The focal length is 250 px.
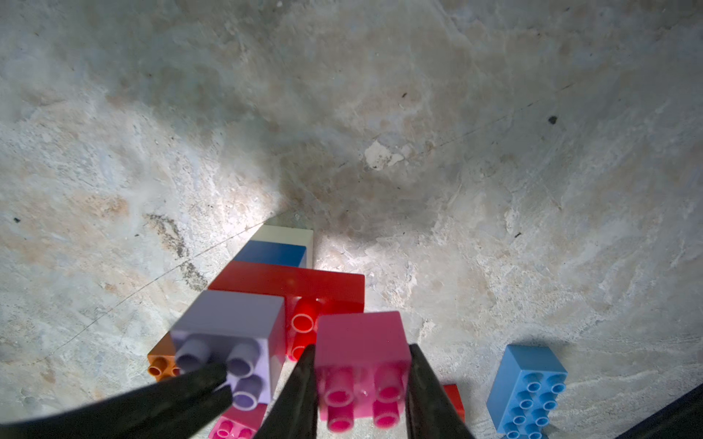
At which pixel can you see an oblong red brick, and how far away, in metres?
(289, 282), 0.105 metres

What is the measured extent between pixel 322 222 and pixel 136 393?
10.0 centimetres

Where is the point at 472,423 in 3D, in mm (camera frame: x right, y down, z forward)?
(98, 167, 213)

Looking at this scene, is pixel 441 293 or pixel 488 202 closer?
pixel 488 202

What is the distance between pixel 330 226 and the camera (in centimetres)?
14.8

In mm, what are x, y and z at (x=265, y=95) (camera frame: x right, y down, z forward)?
(-46, -56, 123)

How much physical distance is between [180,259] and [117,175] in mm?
56

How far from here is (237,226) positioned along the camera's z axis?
0.492ft

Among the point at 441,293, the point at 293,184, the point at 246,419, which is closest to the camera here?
the point at 293,184

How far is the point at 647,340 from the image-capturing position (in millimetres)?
176

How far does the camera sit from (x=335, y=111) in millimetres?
125

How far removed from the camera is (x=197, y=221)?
0.149 metres

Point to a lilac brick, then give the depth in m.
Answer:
(228, 318), 0.084 m

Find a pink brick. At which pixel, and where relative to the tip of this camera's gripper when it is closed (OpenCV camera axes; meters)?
[361,342], offset (0.001, -0.011, -0.012)

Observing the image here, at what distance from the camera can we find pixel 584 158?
13.0cm

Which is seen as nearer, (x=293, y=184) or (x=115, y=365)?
(x=293, y=184)

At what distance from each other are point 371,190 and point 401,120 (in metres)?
0.038

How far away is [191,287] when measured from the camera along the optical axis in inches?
6.60

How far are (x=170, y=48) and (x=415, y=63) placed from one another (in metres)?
0.116

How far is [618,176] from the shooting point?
13.3 centimetres
